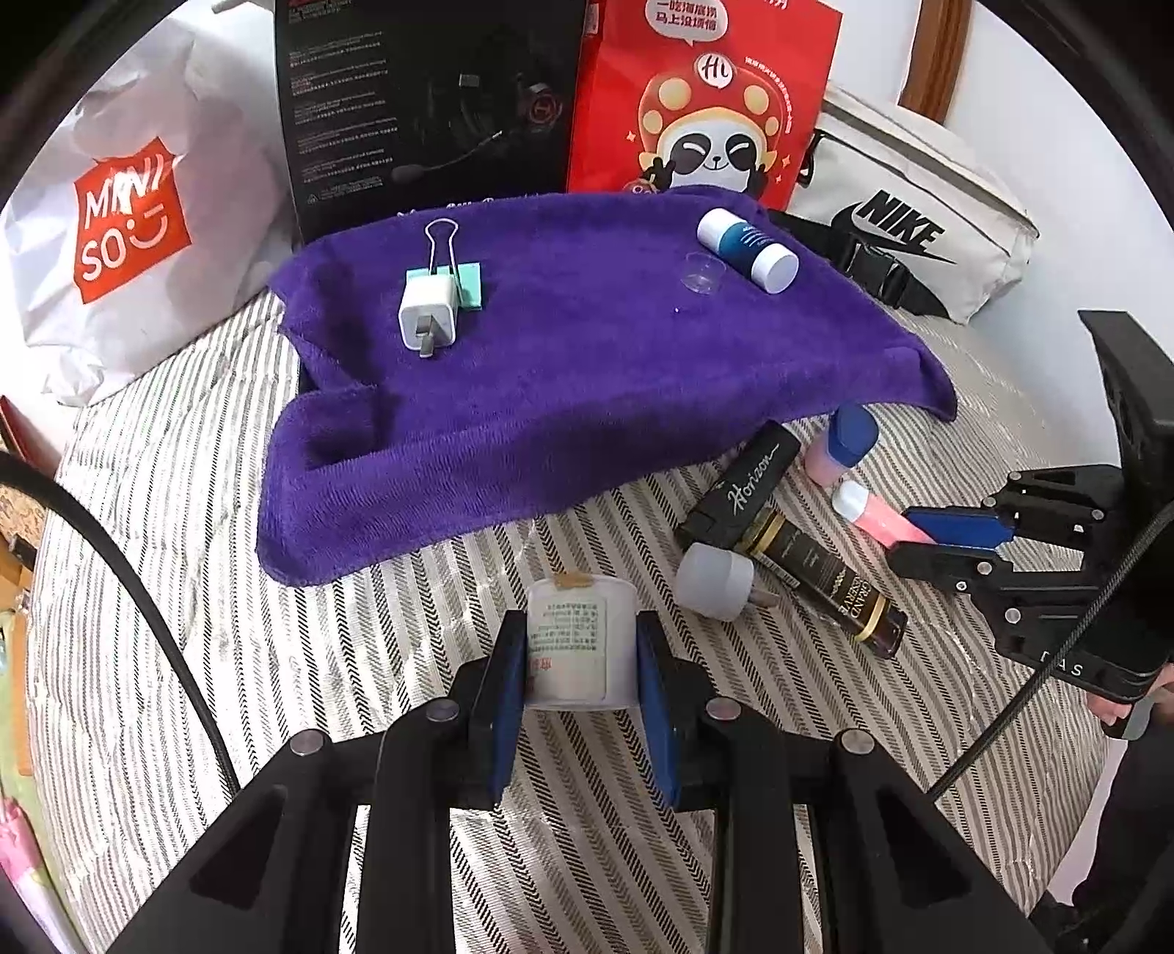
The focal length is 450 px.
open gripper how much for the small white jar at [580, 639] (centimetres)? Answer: 2.5 centimetres
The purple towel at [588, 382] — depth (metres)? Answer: 0.198 metres
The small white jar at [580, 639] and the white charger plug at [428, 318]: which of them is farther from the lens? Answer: The white charger plug
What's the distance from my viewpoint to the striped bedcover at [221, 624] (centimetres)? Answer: 12.9 centimetres
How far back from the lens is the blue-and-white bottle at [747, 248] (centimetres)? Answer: 25.6 centimetres
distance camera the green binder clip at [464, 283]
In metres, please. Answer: 0.215 metres
